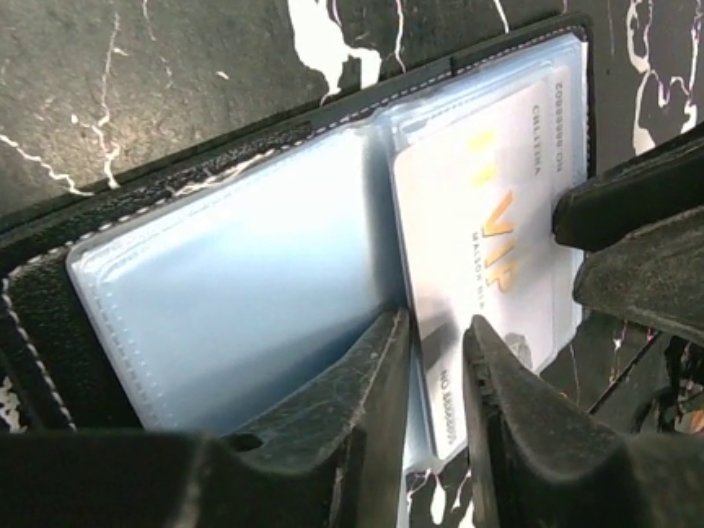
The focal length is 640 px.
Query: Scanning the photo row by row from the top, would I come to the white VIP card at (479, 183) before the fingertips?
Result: Yes.
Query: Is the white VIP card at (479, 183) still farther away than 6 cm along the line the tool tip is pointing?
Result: No.
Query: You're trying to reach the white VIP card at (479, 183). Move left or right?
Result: Right.
